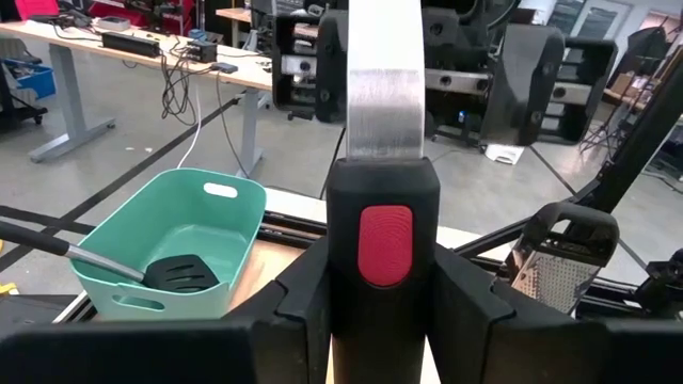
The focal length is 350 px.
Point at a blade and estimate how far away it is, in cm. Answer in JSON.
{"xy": [385, 67], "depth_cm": 7.7}
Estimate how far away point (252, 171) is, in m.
2.569
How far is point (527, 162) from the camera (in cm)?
389.8
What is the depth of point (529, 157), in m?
4.054
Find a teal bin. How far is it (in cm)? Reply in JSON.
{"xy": [193, 213], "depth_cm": 63.8}
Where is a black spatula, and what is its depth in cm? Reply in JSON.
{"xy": [178, 273], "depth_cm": 53.0}
